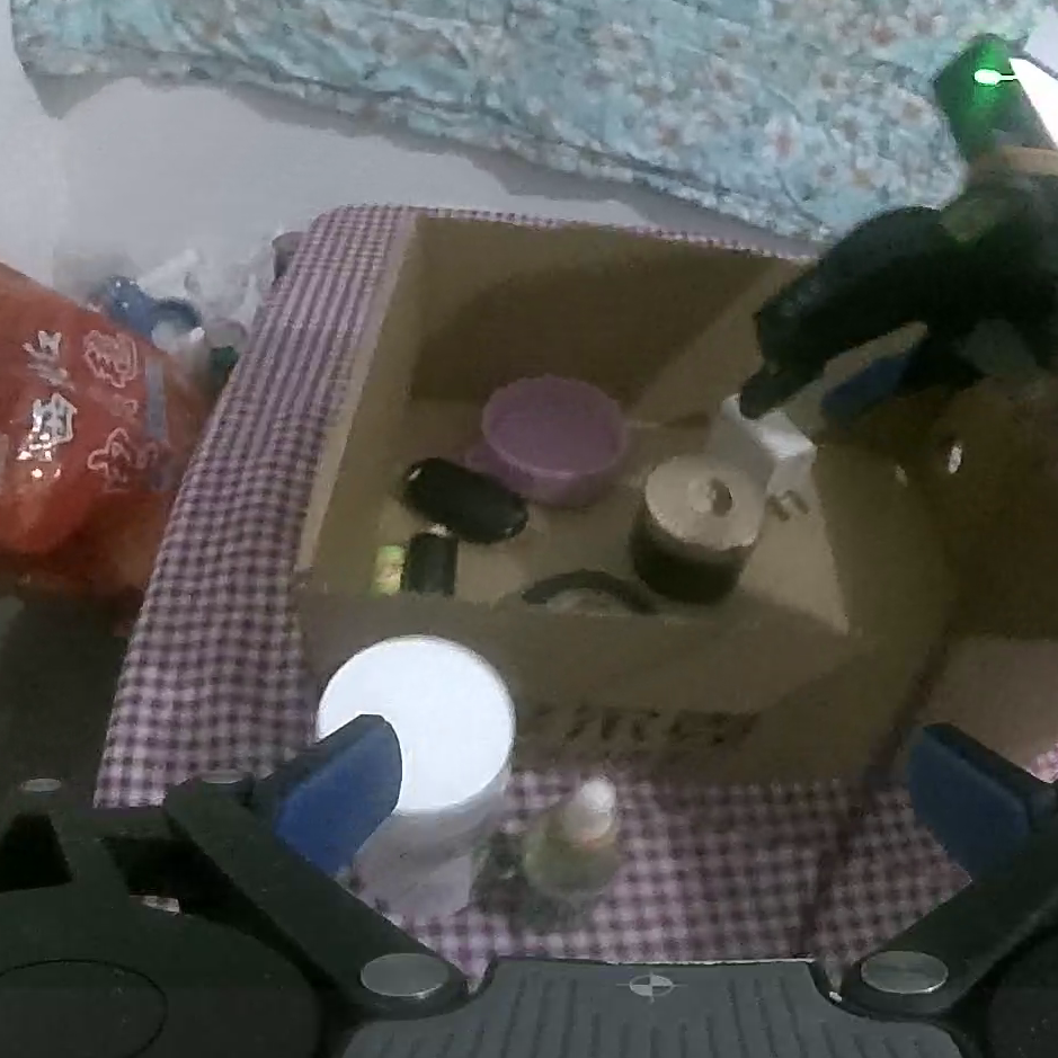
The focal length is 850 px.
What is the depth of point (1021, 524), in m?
0.38
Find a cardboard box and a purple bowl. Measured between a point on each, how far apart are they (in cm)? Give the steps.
Cardboard box: at (936, 589), depth ≈ 42.1 cm
Purple bowl: at (554, 437), depth ≈ 40.5 cm
Offset across the image ≈ 20.8 cm
Depth offset = 42.1 − 40.5 = 1.6 cm
Distance = √(offset across the image² + depth offset²) = √(20.8² + 1.6²) = 20.9 cm
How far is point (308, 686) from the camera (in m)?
0.31
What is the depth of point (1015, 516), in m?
0.38
